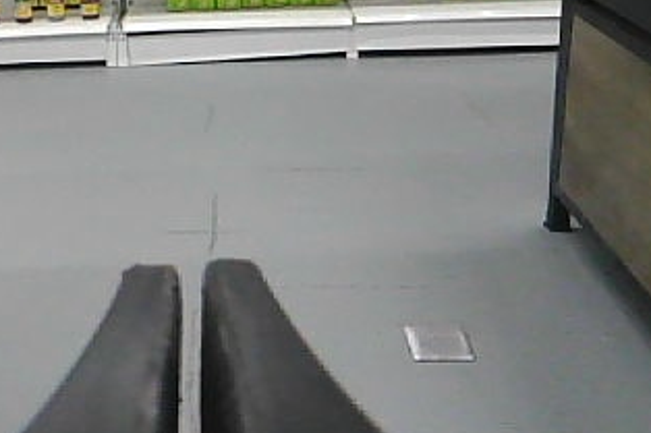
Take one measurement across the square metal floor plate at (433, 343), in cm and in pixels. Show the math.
Actual size: about 11.4 cm
Edges: (409, 343), (471, 343)
Size in the image = 471 - 409 = 62 px
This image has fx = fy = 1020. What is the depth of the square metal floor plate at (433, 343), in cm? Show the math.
Distance from the camera = focal length * actual size / size in the image = 1020 * 11.4 / 62 = 187.5 cm
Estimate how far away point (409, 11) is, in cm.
391.6
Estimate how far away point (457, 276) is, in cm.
218.1
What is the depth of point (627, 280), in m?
2.13
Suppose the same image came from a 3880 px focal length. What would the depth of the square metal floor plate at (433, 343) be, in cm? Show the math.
Distance from the camera = focal length * actual size / size in the image = 3880 * 11.4 / 62 = 713.4 cm
